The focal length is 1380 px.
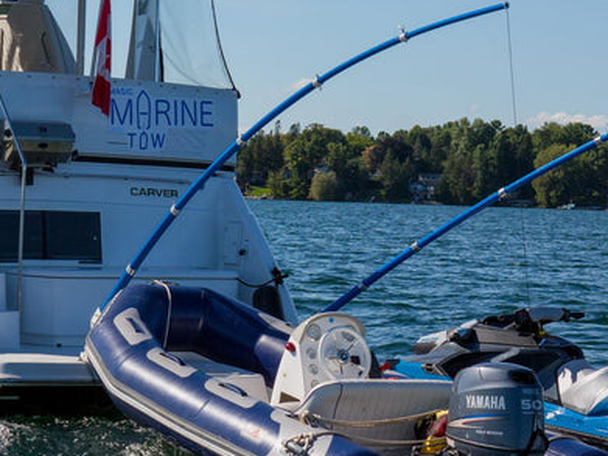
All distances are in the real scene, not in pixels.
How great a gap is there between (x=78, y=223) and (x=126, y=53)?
1799mm

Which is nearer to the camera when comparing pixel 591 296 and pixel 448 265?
pixel 591 296

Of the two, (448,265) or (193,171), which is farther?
(448,265)

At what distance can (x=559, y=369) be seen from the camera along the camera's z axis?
10.3 metres

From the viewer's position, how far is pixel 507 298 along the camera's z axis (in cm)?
2431

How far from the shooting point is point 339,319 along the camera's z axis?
9.02 meters

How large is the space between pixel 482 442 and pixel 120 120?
465 centimetres

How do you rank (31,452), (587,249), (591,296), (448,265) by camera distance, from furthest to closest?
(587,249) → (448,265) → (591,296) → (31,452)

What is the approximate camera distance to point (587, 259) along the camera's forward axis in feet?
135

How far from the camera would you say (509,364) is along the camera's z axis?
798 cm

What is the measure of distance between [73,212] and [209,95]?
162cm

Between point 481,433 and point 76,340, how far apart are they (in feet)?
12.8

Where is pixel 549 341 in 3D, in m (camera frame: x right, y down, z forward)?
(1.90, 0.88, 10.82)

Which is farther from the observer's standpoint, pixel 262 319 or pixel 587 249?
pixel 587 249

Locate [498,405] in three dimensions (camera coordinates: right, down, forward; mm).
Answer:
(1072, 980, 7733)

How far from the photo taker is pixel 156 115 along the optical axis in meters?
11.3

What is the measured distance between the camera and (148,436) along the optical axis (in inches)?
384

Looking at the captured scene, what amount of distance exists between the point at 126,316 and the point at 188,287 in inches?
29.8

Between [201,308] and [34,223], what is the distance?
1.51 meters

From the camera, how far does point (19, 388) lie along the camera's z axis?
9441 millimetres

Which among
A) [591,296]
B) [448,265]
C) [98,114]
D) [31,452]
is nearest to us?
[31,452]

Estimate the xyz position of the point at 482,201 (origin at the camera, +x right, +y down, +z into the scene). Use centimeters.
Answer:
(126, -19, 985)

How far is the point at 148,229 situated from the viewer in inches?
437
